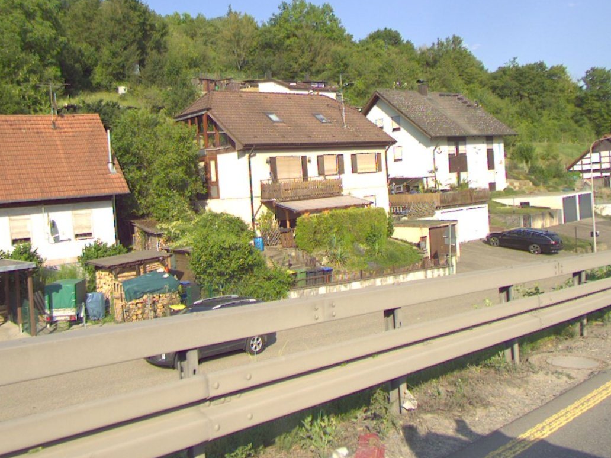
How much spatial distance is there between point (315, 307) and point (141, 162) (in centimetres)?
1373

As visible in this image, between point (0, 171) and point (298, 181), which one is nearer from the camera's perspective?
point (0, 171)

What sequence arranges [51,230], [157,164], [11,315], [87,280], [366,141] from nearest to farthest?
[11,315], [87,280], [51,230], [157,164], [366,141]

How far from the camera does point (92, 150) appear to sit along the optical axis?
29418mm

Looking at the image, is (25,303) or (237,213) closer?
(25,303)

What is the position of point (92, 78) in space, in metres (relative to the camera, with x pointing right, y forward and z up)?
(-27.27, 71.92, 18.57)

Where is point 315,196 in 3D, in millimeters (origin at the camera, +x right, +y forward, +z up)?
(557, 34558, 1814)

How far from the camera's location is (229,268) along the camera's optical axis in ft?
77.2

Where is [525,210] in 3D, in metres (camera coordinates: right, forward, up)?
(17.25, 50.25, 1.48)

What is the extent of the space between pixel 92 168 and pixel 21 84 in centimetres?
2017

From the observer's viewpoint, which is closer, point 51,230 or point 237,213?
point 51,230

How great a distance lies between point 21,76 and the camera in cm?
4196

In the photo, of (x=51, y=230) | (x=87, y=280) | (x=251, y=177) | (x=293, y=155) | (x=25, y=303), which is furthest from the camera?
(x=293, y=155)

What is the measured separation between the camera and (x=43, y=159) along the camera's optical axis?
27.6 meters

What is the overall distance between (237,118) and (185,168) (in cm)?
540

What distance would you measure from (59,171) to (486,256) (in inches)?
1037

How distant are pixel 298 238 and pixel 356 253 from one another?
11.2 feet

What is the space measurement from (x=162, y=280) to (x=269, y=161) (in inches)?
509

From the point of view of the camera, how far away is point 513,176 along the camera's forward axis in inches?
2541

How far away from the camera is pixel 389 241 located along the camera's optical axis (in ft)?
115

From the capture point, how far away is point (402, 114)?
57.1 meters

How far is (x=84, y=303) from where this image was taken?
20.2m

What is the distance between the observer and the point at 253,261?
24.1m
